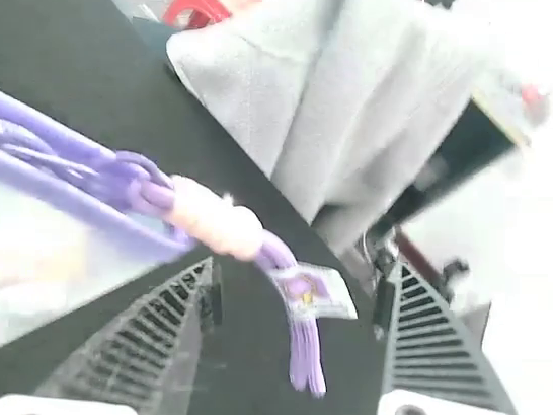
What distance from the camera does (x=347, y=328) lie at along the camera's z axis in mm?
529

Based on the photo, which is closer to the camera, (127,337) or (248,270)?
(127,337)

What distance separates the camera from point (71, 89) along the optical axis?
1.598ft

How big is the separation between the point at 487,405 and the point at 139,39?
62.2 cm

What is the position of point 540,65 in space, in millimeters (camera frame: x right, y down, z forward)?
(986, -532, 1751)

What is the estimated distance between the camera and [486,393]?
82 mm

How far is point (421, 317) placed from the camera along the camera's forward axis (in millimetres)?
103

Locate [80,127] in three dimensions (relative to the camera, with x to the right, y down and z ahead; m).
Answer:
(-0.204, -0.083, 0.468)

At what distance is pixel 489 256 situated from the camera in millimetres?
1720

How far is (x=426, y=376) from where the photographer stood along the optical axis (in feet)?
0.285

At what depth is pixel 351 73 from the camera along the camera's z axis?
1.892 ft

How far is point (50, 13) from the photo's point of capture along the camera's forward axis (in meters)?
0.534

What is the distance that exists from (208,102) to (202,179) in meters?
0.131

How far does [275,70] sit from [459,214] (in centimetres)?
160.4

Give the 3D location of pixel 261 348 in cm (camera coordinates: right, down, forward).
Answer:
(-1.4, 13.6, 44.9)

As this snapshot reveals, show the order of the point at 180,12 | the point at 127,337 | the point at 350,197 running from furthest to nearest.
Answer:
the point at 180,12, the point at 350,197, the point at 127,337

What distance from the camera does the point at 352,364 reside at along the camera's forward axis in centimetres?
50.3

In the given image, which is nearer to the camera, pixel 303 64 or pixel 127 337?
pixel 127 337

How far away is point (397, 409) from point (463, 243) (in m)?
1.939

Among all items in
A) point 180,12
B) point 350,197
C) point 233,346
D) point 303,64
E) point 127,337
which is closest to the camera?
point 127,337

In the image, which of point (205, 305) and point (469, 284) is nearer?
point (205, 305)

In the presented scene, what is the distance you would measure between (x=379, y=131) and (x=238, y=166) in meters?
0.242

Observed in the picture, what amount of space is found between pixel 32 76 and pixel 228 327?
327 mm
